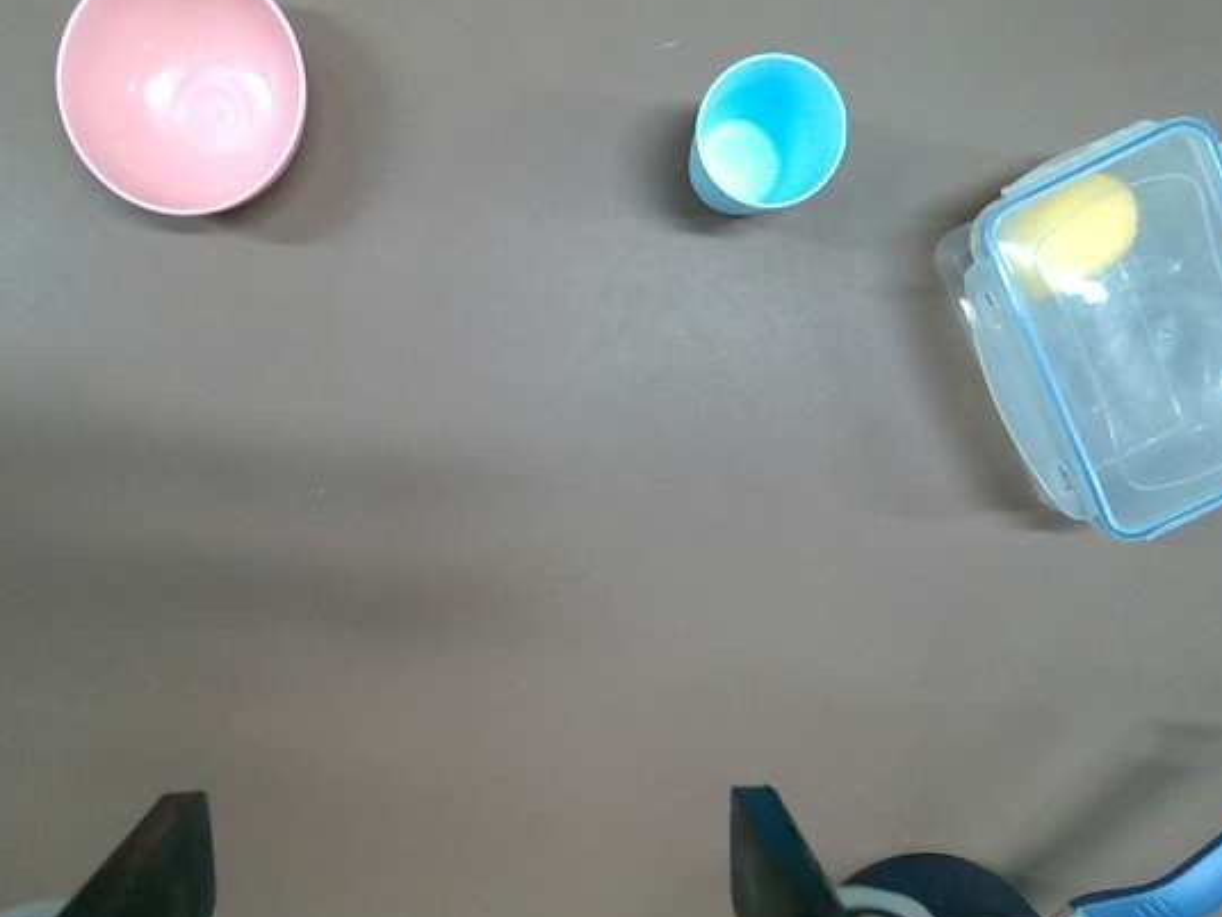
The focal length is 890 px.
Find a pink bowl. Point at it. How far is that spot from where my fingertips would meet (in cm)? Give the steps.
Where the fingertips would meet: pixel (474, 799), depth: about 16.4 cm
Pink bowl: pixel (178, 85), depth: about 51.0 cm
Forward = object depth - fingertip depth = 51.0 - 16.4 = 34.6 cm
Right of the fingertips: about -19.5 cm
Down from the fingertips: about -28.8 cm
Distance = sqrt(forward^2 + right^2 + down^2) = sqrt(34.6^2 + (-19.5)^2 + (-28.8)^2) = 49.1 cm
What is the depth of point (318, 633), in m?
0.566
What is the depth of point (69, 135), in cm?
47.7
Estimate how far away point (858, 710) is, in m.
0.571
